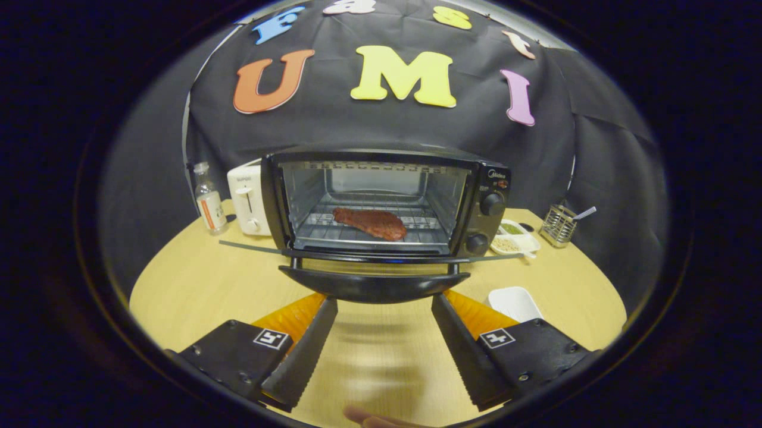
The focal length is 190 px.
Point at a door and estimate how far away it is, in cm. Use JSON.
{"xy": [374, 284], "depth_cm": 10.7}
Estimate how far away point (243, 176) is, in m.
0.270
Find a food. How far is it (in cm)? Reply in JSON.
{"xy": [370, 222], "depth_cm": 30.0}
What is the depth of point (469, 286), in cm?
25.9
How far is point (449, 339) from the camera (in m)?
0.088
